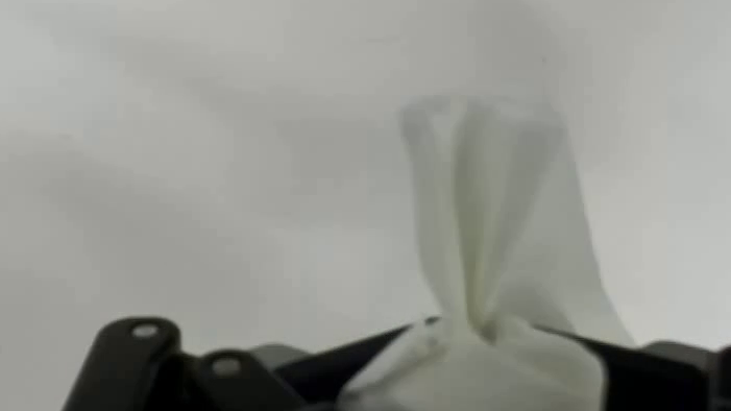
[request] which of the spot at (x=716, y=11) and the spot at (x=77, y=144) does the camera see from farther away
Return JSON.
[reply] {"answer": "spot at (x=716, y=11)"}
[request] which of the spot at (x=521, y=254) and the spot at (x=111, y=38) does the camera see from farther away
Return JSON.
[reply] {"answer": "spot at (x=111, y=38)"}
[request] Depth estimate for the spot at (x=316, y=344), please. Measure in millimeters. Return JSON.
[reply] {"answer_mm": 239}
[request] Camera distance of the spot at (x=423, y=91)? Measure in millimeters. Return JSON.
[reply] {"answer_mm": 256}
[request] Checking: how far is the spot at (x=716, y=11) from the spot at (x=521, y=254)? Measure in millimeters. Return JSON.
[reply] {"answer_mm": 178}
[request] Would the spot at (x=89, y=56) be more than 600 millimetres from the camera in this shot? Return JSON.
[reply] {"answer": false}
